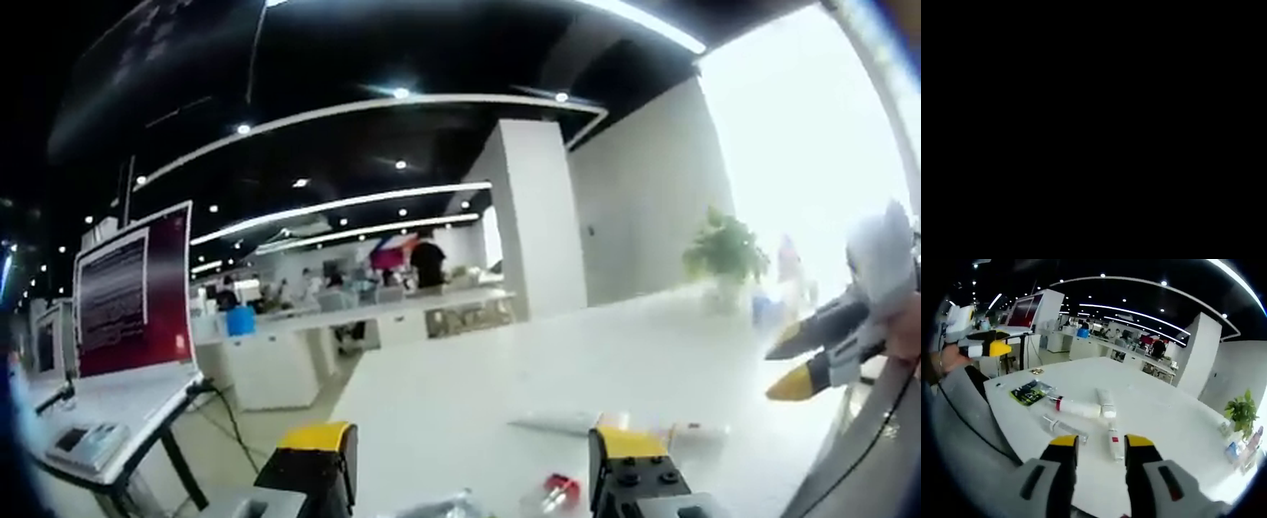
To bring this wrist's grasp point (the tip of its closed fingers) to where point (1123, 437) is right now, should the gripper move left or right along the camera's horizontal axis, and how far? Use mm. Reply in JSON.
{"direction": "right", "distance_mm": 55}

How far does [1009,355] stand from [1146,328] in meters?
5.948

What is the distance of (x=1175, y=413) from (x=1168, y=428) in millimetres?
184

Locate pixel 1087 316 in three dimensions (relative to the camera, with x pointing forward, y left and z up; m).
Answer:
(5.758, 0.751, 4.068)

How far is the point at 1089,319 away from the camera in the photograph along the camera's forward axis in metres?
5.334

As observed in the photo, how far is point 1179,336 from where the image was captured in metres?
4.344

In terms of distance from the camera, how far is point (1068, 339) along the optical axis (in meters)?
3.775

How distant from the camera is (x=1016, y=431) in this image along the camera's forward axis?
0.661ft

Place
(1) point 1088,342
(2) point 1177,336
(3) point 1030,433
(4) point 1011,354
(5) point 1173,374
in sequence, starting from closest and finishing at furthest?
(3) point 1030,433
(4) point 1011,354
(5) point 1173,374
(1) point 1088,342
(2) point 1177,336

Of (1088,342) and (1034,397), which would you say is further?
(1088,342)

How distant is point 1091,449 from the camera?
23.4 cm

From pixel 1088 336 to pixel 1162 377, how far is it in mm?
3004

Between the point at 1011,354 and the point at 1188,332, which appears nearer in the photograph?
the point at 1011,354

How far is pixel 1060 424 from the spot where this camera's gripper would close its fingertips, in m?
0.158

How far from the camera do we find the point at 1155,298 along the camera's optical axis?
7.818 ft

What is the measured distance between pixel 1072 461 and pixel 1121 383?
60.1cm

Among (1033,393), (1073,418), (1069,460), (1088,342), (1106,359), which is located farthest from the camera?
(1088,342)

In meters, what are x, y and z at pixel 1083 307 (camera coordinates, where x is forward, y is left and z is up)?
(5.199, 0.929, 4.427)

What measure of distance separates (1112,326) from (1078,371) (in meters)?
5.563

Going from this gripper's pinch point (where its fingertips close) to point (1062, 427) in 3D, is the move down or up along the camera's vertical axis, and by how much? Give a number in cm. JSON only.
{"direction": "down", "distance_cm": 3.9}

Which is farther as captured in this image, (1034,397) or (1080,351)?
(1080,351)

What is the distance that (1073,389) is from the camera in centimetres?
45.4

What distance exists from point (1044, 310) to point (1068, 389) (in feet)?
15.429

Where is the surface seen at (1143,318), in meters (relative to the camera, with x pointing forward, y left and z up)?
(4.840, -2.272, 3.558)

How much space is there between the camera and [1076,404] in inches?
12.53

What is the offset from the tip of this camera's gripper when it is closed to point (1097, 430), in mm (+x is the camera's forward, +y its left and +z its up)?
(166, 17, -68)

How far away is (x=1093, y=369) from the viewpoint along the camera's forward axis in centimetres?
74.4
